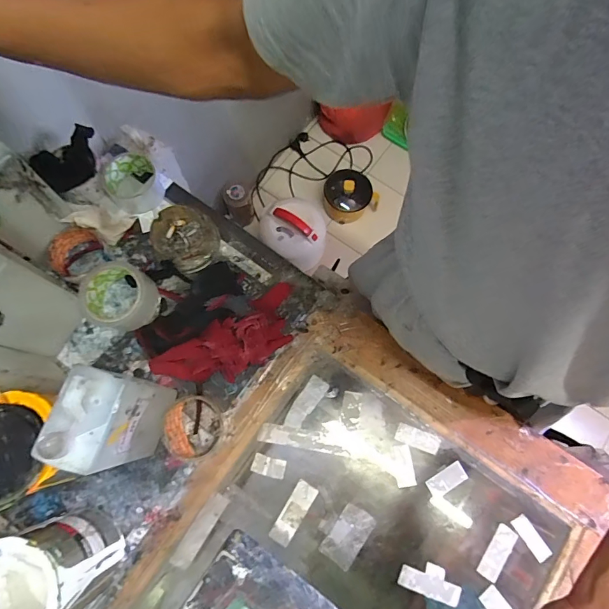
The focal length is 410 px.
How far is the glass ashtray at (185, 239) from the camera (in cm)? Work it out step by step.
Opposite edges: (154, 219), (215, 257)
Real size ≈ 11.3 cm
Apparent size = √((215 - 154)² + (257 - 219)²) = 72 px
Depth = focal length × real size / apparent size = 410 × 11.3 / 72 = 64.3 cm
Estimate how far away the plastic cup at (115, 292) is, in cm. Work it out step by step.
Opposite edges: (78, 297), (161, 297)
Real size ≈ 12.2 cm
Apparent size = 161 - 78 = 83 px
Depth = focal length × real size / apparent size = 410 × 12.2 / 83 = 60.3 cm
